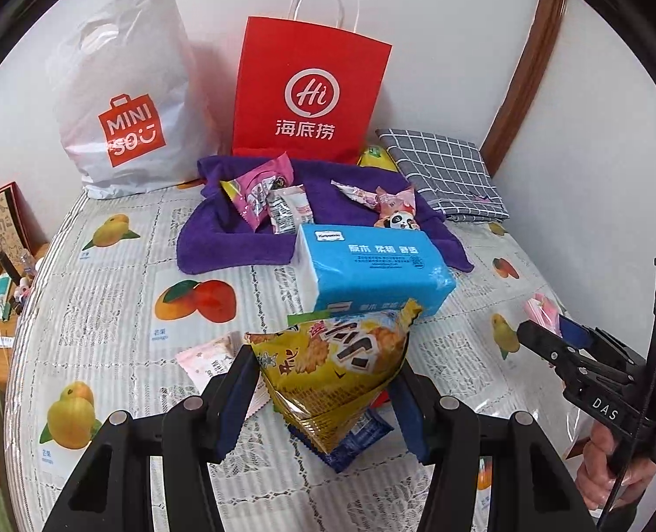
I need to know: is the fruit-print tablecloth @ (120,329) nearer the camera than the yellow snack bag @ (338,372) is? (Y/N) N
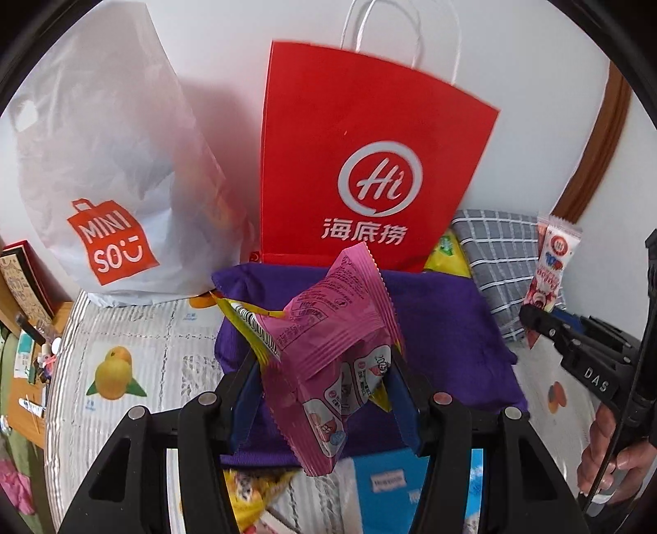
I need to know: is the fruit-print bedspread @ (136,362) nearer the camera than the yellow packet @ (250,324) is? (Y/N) N
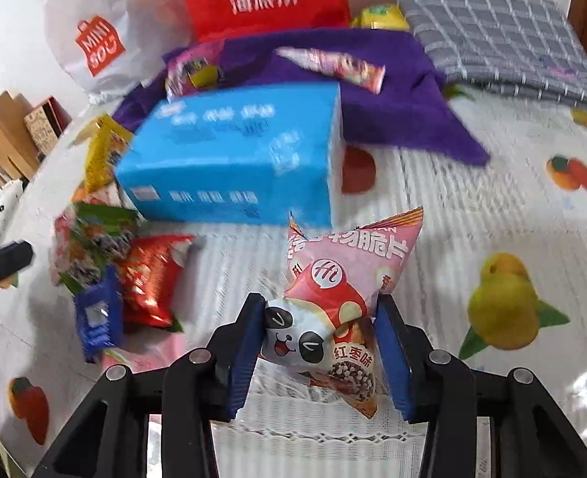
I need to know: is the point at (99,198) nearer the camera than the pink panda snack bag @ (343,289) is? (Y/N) N
